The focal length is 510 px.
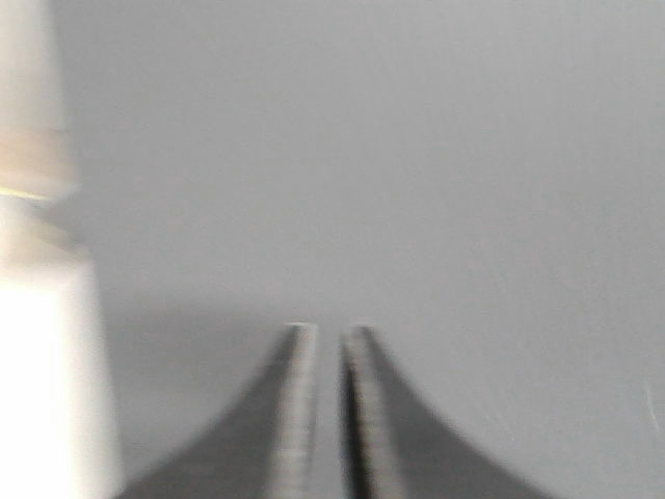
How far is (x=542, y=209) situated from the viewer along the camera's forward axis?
0.248 meters

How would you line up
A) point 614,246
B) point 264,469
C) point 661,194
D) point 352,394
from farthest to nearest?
point 614,246 → point 661,194 → point 352,394 → point 264,469

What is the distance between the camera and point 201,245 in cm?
26.7

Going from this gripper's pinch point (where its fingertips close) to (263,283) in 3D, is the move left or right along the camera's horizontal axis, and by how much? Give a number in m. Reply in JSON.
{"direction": "left", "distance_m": 0.035}

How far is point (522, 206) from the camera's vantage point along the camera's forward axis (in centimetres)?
24.9

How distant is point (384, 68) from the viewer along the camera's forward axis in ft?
0.800

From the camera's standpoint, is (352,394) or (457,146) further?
(457,146)

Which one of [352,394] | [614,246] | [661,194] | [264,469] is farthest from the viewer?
[614,246]

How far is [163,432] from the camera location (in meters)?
0.280

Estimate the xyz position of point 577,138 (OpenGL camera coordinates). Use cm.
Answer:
(11.4, 4.3, -24.1)

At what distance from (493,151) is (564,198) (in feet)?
0.133

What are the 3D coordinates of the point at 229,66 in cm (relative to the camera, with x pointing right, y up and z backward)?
(-4.9, 8.1, -25.3)

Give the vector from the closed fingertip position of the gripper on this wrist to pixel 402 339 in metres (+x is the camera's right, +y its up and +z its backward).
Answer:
(0.037, -0.026, -0.146)

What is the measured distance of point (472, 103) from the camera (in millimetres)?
243

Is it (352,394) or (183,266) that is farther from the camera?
(183,266)

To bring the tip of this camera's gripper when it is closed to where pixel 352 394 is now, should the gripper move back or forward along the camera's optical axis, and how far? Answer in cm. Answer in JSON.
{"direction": "back", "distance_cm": 3.3}

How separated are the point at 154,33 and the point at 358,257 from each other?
5.84 inches

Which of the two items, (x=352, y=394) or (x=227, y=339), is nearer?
(x=352, y=394)

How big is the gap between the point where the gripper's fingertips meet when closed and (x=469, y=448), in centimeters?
5.0

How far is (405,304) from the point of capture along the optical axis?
0.865 feet

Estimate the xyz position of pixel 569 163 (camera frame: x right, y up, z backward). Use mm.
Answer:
(112, 32, -243)

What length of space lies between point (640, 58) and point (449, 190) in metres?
0.100

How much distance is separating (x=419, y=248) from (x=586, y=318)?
0.287 ft

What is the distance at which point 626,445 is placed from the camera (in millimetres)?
260

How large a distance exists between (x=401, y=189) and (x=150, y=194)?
0.127 m

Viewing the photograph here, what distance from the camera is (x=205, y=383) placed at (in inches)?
10.87

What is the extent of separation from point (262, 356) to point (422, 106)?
152mm
